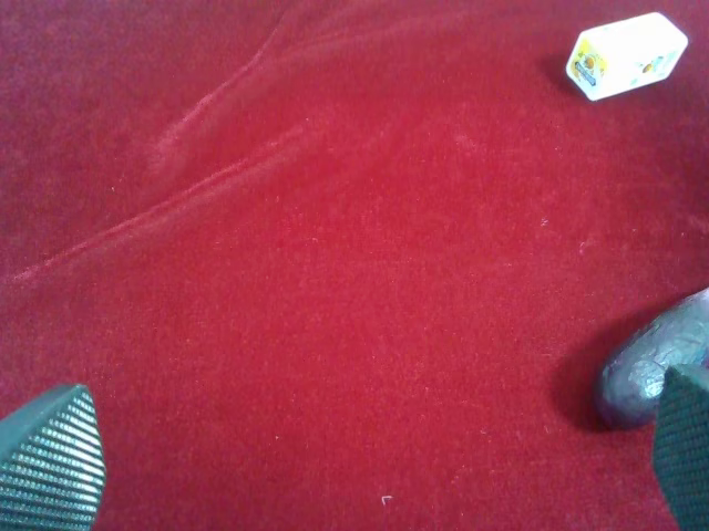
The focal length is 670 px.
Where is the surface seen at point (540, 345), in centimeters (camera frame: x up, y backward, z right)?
(-4.9, -41.8, 11.2)

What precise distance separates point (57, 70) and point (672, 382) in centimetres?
51.8

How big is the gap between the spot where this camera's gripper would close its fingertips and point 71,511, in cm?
5.2

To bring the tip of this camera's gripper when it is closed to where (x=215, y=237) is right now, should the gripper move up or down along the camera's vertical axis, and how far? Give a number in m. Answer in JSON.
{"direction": "up", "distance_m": 0.047}

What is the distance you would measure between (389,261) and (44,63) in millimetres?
309

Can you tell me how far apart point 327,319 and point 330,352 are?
2.3 centimetres

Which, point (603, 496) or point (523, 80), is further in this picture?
point (523, 80)

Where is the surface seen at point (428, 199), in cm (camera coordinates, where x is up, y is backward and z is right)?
(4.8, -47.7, 5.0)

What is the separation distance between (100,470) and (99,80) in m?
0.45

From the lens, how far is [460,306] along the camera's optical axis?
0.43 metres

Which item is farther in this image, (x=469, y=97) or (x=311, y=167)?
(x=469, y=97)

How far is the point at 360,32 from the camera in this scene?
1.883ft

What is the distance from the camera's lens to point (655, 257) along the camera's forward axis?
0.47 m

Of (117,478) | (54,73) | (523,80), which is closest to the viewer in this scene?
(117,478)

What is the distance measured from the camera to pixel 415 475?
36.5cm

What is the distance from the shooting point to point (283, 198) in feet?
1.52

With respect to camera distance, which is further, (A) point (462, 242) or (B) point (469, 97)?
(B) point (469, 97)

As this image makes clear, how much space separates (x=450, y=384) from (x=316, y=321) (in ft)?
0.29

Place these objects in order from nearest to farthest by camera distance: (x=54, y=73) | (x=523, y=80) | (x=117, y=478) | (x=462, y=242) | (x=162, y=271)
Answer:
(x=117, y=478) → (x=162, y=271) → (x=462, y=242) → (x=54, y=73) → (x=523, y=80)

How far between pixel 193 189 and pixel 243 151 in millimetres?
49

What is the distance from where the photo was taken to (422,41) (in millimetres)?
575

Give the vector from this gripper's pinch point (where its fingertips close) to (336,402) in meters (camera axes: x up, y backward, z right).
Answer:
(-0.049, -0.264, -0.016)

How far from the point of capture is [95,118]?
1.606 feet

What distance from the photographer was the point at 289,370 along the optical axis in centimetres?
39.3

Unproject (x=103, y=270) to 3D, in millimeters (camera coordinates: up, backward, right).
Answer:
(-2, -418, -156)

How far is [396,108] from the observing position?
0.53 metres

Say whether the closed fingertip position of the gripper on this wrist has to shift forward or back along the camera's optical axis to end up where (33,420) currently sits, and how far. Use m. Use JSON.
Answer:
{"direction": "back", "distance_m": 0.019}
